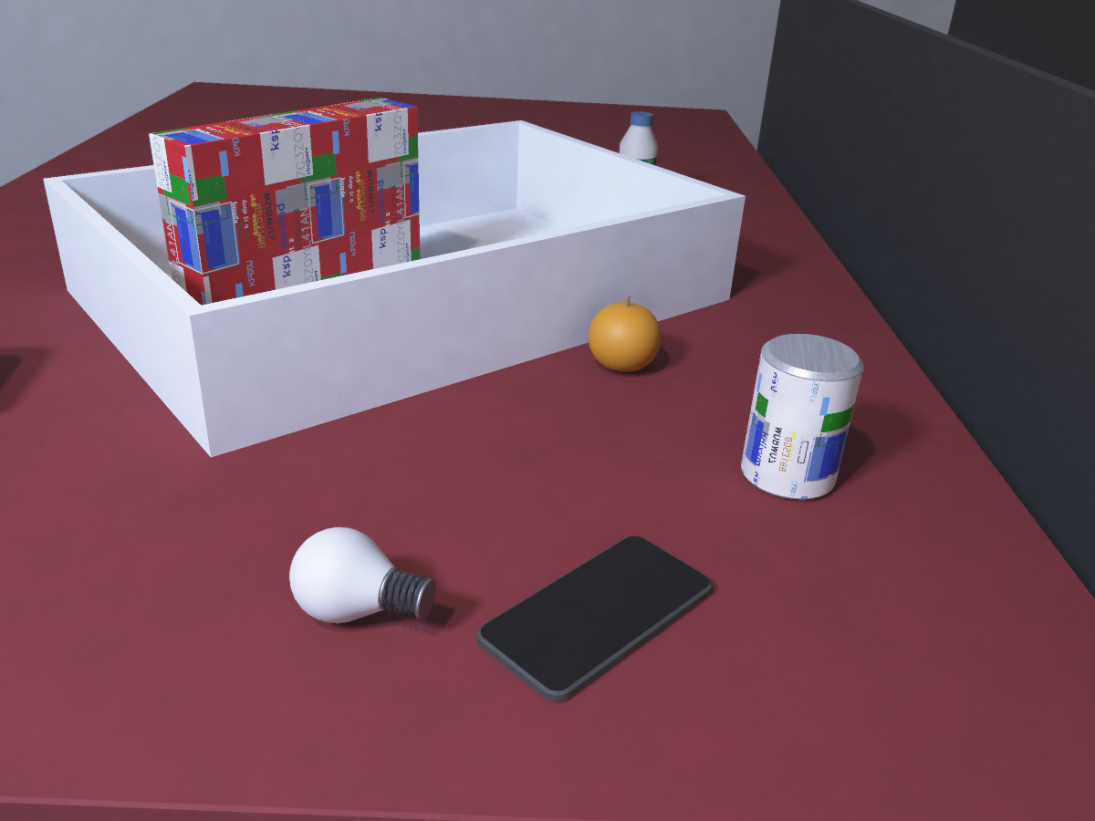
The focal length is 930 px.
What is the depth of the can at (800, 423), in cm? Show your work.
True size: about 12.6 cm
Endpoints: (787, 499), (816, 335)
Size in the image = sqrt((816 - 787)^2 + (499 - 335)^2) = 167 px
Depth = focal length * true size / size in the image = 930 * 12.6 / 167 = 70.2 cm
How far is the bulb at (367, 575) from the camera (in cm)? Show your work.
True size: about 7.6 cm
Endpoints: (289, 575), (419, 575)
Size in the image = 419 - 289 = 130 px
Depth = focal length * true size / size in the image = 930 * 7.6 / 130 = 54.4 cm
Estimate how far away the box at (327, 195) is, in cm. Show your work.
True size: about 26.7 cm
Endpoints: (162, 221), (418, 181)
Size in the image = sqrt((418 - 162)^2 + (221 - 181)^2) = 259 px
Depth = focal length * true size / size in the image = 930 * 26.7 / 259 = 95.9 cm
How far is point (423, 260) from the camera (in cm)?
78.9
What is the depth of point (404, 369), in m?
0.812
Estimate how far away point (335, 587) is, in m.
0.541
